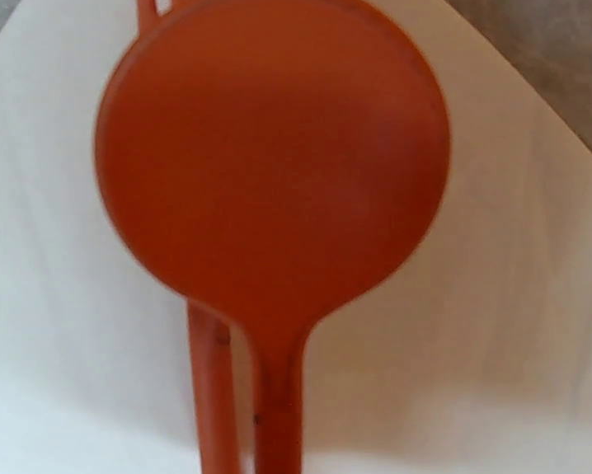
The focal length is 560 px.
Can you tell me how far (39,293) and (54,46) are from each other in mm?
49

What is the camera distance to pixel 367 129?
0.211 ft

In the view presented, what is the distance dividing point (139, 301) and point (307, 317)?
0.141ft

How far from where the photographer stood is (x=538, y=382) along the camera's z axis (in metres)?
0.102

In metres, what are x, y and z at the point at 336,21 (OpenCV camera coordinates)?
(0.005, -0.026, 0.063)

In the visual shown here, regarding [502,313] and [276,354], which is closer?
[276,354]

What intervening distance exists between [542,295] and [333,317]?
0.041 meters

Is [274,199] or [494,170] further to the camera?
[494,170]

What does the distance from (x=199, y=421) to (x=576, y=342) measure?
7.7 cm

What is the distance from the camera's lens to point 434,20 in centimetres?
8.9

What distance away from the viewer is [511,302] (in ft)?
0.325

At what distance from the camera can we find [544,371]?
10.2 centimetres

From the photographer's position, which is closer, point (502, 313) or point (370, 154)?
point (370, 154)

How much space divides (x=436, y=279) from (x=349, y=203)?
4.0 cm

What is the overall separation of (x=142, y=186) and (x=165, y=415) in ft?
0.194

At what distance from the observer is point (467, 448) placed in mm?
106

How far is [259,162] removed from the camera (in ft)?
0.212

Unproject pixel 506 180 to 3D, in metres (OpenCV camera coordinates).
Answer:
(0.038, -0.010, 0.095)

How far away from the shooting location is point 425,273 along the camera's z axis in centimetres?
9.9

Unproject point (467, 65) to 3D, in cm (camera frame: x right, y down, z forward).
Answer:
(3.0, -3.0, 9.0)

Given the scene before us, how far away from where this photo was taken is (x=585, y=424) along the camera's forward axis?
0.104m
